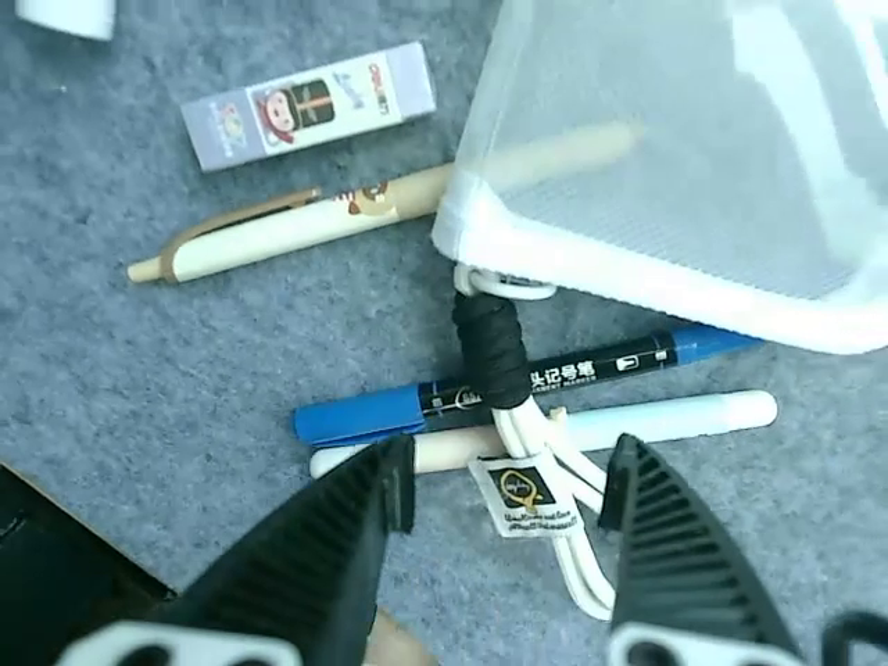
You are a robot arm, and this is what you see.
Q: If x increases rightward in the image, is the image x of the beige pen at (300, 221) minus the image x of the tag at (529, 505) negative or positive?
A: negative
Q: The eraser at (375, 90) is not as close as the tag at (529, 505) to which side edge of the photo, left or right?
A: right
